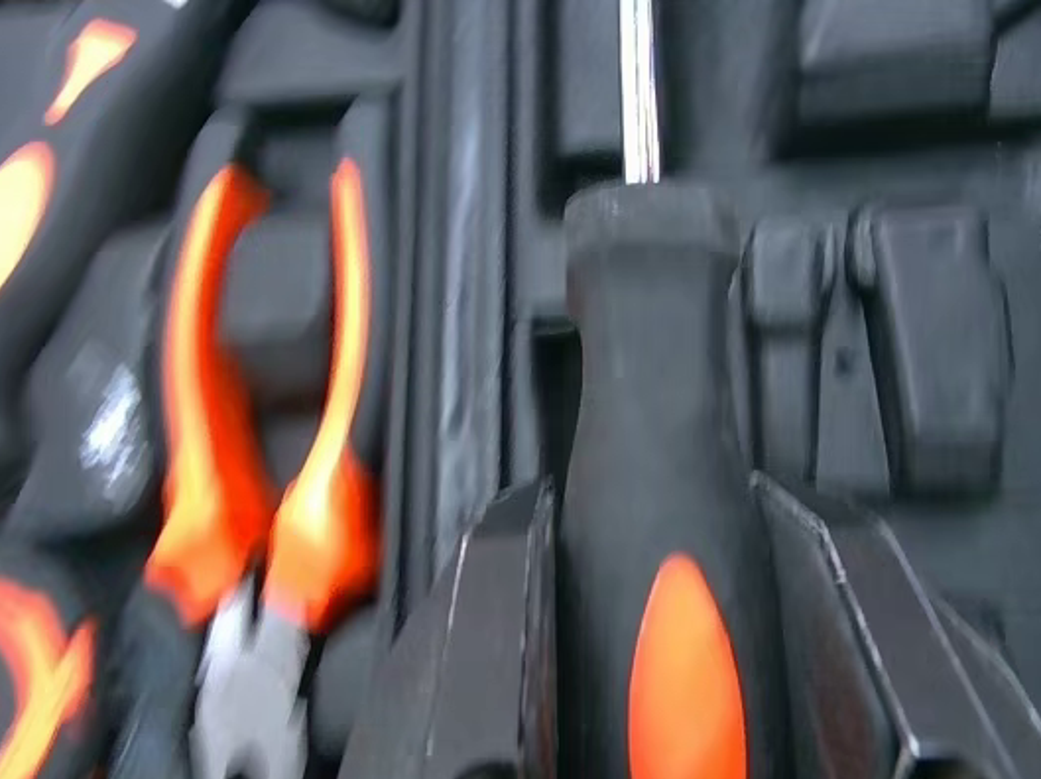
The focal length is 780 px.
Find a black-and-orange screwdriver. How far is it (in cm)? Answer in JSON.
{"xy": [679, 728], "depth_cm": 7.1}
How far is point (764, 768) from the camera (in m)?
0.073
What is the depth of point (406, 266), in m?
0.124
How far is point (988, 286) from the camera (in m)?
0.119
